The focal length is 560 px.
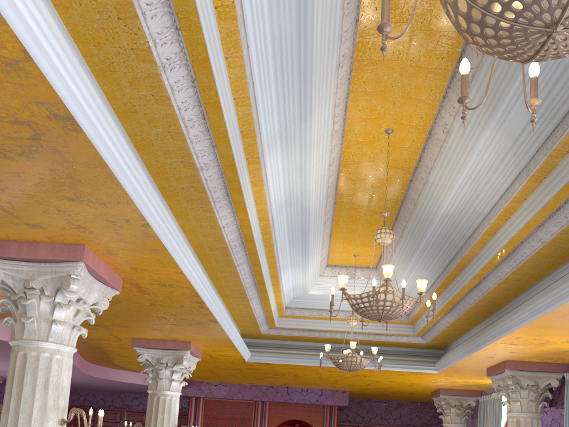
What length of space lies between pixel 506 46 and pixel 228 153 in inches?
121

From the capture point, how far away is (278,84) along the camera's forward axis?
4936 mm

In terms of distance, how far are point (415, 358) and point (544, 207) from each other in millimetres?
6952

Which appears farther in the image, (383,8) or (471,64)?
(471,64)

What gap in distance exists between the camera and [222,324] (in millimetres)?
8160

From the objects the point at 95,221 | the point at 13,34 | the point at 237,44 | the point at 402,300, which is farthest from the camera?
the point at 402,300

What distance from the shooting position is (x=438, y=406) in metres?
14.2

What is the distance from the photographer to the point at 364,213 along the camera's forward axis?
8373 millimetres

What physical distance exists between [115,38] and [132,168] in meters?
0.78

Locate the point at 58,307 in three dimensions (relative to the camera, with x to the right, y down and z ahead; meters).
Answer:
(-2.13, 0.87, 5.24)

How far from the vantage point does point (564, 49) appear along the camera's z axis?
6.60 ft

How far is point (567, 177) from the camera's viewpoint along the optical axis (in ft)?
16.0

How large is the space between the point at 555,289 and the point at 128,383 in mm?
11955

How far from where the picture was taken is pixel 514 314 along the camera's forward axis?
7.04 m

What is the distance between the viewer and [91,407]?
17.8m

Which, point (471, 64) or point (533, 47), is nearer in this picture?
point (533, 47)

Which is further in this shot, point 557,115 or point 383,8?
point 557,115

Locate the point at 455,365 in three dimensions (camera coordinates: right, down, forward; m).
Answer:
(3.22, 2.76, 10.10)

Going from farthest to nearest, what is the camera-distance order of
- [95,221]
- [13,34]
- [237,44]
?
[95,221]
[237,44]
[13,34]

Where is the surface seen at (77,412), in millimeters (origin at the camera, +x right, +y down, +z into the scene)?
(-1956, 1830, 5000)

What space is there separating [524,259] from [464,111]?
14.9 feet

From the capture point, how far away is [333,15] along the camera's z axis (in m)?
4.57

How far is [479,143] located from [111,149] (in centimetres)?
344
